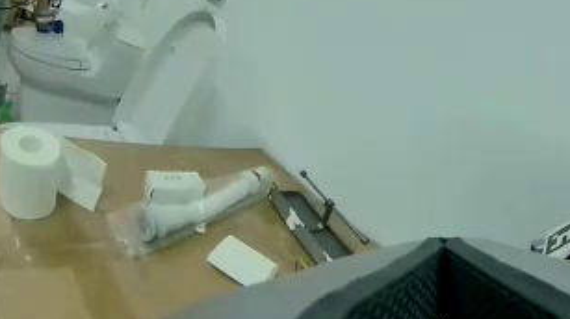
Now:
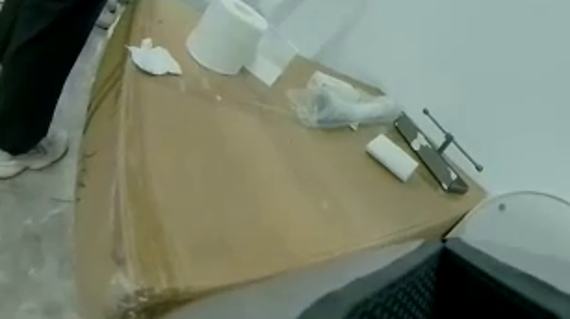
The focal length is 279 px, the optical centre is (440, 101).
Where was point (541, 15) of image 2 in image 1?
[418, 32]
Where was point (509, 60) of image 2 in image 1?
[390, 93]
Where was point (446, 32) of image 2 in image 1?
[319, 69]
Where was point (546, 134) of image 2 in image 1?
[444, 175]
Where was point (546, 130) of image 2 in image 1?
[444, 171]
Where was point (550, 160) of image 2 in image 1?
[454, 205]
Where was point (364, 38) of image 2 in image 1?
[241, 88]
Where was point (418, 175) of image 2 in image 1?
[289, 267]
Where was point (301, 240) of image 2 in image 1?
out of view
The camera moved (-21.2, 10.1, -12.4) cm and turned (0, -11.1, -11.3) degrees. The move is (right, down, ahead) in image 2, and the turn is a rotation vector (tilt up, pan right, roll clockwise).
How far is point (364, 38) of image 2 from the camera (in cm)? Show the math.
Same point in image 1: (241, 88)
Lens distortion: too large to triangulate
Estimated depth ≈ 120.3 cm
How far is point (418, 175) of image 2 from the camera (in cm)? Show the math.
Same point in image 1: (289, 267)
Lens distortion: too large to triangulate
Estimated depth ≈ 64.8 cm
